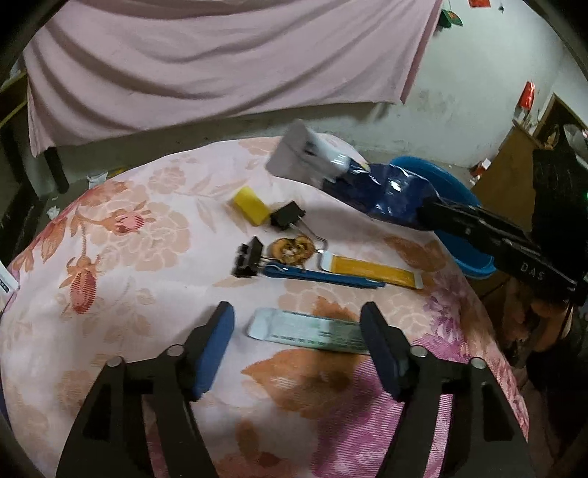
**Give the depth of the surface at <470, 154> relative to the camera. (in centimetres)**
The surface at <470, 154> sits about 163.3 cm away.

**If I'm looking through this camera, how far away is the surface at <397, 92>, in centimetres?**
86.1 cm, roughly.

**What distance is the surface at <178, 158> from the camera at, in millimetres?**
Around 182 mm.

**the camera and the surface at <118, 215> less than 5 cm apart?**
no

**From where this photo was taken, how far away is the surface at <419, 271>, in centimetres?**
15.7 cm, roughly.

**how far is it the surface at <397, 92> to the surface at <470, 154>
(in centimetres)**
I'd say 147.8 cm.

